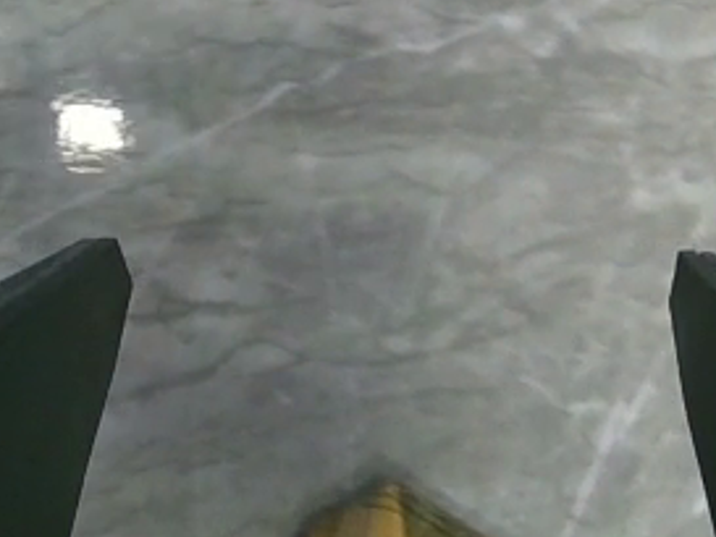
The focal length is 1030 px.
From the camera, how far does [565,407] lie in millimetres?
326

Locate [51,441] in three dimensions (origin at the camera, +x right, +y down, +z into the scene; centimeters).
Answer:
(-3.6, 2.0, 12.9)

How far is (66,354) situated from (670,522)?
264 millimetres

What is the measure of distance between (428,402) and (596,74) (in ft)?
0.374

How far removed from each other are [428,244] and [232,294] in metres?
0.059

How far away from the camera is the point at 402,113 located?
0.974 ft

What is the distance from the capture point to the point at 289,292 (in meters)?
0.293

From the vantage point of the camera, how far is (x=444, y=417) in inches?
12.31

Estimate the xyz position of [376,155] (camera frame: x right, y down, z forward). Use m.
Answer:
(0.006, -0.033, 0.296)

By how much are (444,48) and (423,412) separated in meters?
0.108

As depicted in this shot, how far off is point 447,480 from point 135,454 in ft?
0.302

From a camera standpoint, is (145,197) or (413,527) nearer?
(145,197)

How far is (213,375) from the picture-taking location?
11.37 inches

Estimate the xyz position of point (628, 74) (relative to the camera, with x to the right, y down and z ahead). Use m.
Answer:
(0.087, -0.062, 0.319)

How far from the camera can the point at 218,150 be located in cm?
28.2

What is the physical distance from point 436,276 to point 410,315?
0.046 feet

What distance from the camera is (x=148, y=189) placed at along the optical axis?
27.7cm

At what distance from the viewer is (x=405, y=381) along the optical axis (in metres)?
0.307

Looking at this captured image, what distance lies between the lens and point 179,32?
27.4 cm
